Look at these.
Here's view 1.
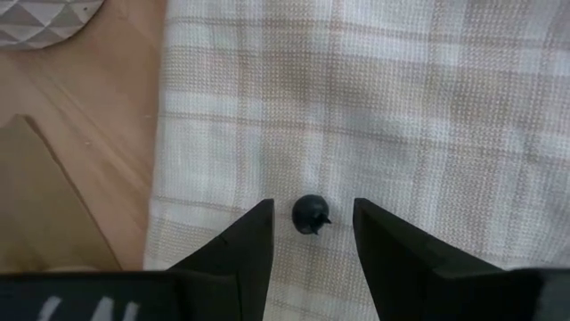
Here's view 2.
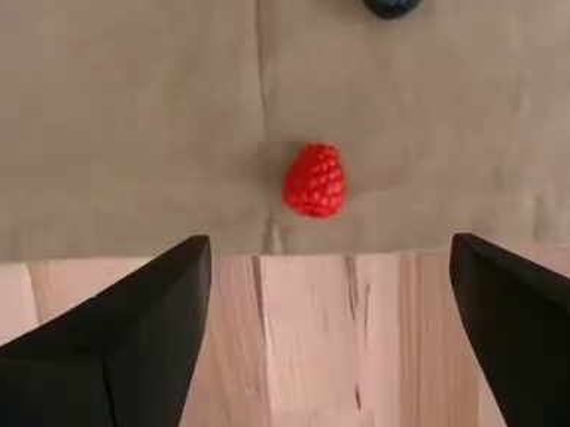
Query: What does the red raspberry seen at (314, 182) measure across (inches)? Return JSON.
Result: {"value_in": 0.9}
